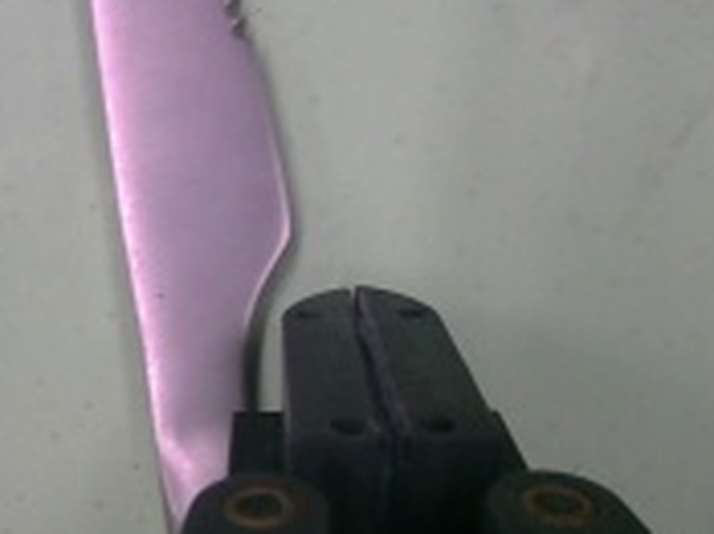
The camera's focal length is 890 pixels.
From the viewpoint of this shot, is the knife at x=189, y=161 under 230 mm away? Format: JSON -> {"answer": true}
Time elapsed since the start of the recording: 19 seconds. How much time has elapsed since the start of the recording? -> The time elapsed since the start of the recording is 19 seconds.
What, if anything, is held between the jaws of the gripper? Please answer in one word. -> Nothing
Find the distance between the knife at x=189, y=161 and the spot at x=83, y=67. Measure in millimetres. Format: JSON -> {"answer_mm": 20}
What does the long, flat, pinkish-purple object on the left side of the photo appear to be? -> It appears to be a knife, with its blade in view.
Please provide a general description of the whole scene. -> A shiny, pinkish-purple object resembling a knife blade lies on a plain, pale grey-green surface on the left side of the view. A black gripper with its two jaws together extends from the bottom of the photo. The rest of the surface is mostly bare, with a few small specks.
